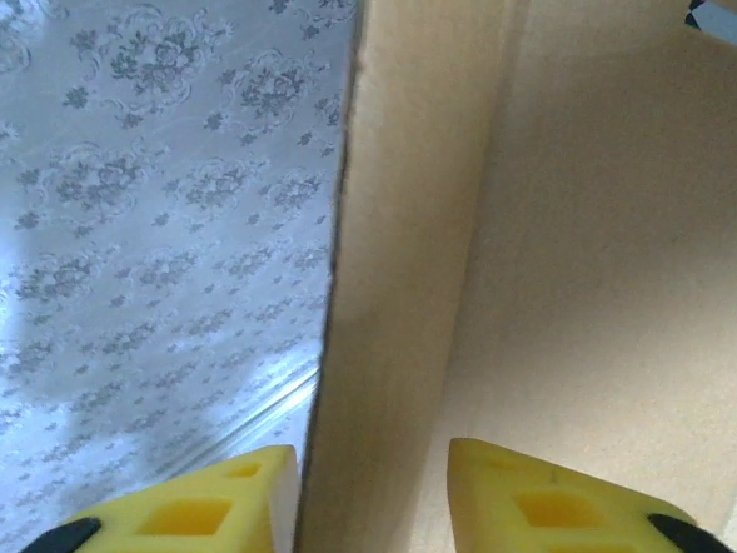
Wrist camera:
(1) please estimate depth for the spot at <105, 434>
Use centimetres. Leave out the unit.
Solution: 54.4
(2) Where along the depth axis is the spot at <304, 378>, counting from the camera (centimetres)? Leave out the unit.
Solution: 79.9
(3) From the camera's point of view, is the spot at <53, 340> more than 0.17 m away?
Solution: yes
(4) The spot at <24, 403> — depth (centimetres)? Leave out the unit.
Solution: 41.6
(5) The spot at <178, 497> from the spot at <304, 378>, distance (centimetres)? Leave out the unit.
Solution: 74.5
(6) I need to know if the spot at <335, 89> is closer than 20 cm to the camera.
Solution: no
